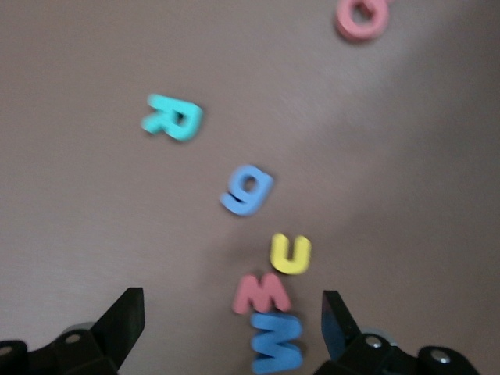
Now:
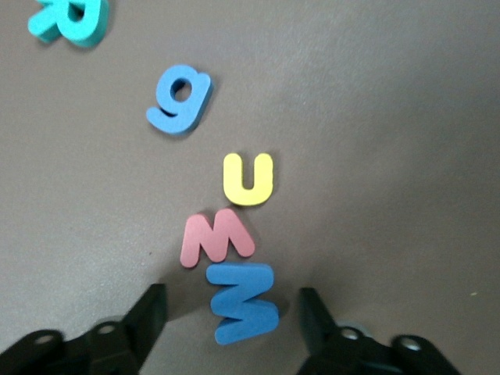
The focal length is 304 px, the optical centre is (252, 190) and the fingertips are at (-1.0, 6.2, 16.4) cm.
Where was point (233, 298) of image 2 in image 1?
[269, 340]
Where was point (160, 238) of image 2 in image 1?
[218, 288]
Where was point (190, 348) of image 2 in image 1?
[227, 372]
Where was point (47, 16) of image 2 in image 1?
[156, 118]
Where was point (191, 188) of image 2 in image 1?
[247, 255]
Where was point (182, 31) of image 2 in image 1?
[253, 140]
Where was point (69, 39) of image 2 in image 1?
[171, 136]
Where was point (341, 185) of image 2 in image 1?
[359, 266]
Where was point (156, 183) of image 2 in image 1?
[222, 249]
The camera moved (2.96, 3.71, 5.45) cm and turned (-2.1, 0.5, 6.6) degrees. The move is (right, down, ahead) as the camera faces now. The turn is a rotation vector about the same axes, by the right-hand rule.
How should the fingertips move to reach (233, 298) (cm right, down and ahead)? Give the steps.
Match in image 1: (269, 340)
Lens distortion: small
Corrected for the turn = (269, 340) rotated by (2.1, -0.5, -6.6) degrees = (282, 324)
Shift in x = 282 − 233 = 49 px
Pixels from centre = 282 − 252 = 30 px
Depth = (focal length × move right − pixels from centre × move ahead) / shift = (304 × 2.96 − 30 × 5.45) / 49 = (899.84 − 163.5) / 49 = 736.34 / 49 = 15.0 cm
Right of the camera = (x − centre x) × depth / focal length = (233 − 252) × 15.0 / 304 = -0.9 cm
Down from the camera = (y − centre y) × depth / focal length = (298 − 190) × 15.0 / 304 = 5.3 cm
Offset = (right, down, depth) − fingertips = (-0.9, 5.3, 15.0) − (-1.0, 6.2, 16.4) = (0.1, -0.9, -1.4) cm
Between the fingers? maybe
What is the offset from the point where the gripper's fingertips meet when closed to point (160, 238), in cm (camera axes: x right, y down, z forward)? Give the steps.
Match in image 1: (218, 288)
Lens distortion: small
Corrected for the turn = (218, 288) rotated by (2.1, -0.5, -6.6) degrees = (226, 279)
Shift in x = 226 − 160 = 66 px
Pixels from centre = 226 − 252 = -26 px
Depth = (focal length × move right − pixels from centre × move ahead) / shift = (304 × 2.96 − (-26) × 5.45) / 66 = (899.84 − (-141.7)) / 66 = 1041.54 / 66 = 15.8 cm
Right of the camera = (x − centre x) × depth / focal length = (160 − 252) × 15.8 / 304 = -4.8 cm
Down from the camera = (y − centre y) × depth / focal length = (238 − 190) × 15.8 / 304 = 2.5 cm
Offset = (right, down, depth) − fingertips = (-4.8, 2.5, 15.8) − (-1.0, 6.2, 16.4) = (-3.8, -3.7, -0.6) cm
Between the fingers? no
